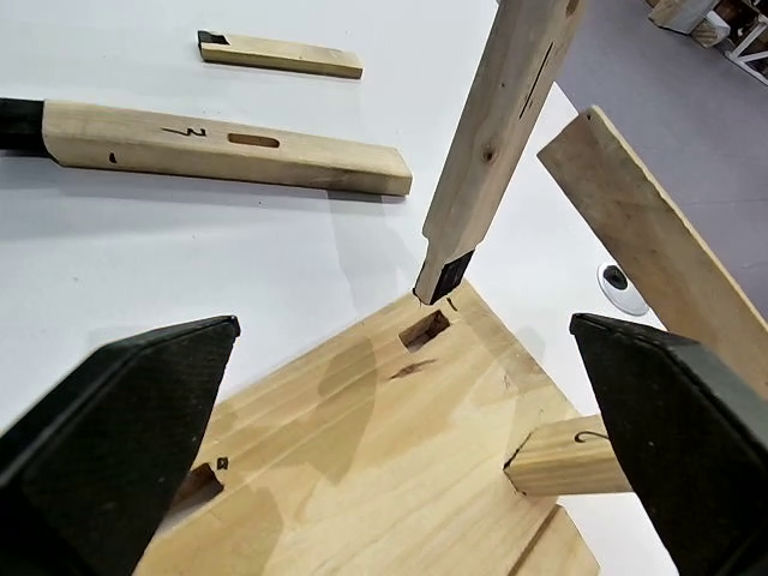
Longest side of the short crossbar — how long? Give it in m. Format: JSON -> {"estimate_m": 0.144}
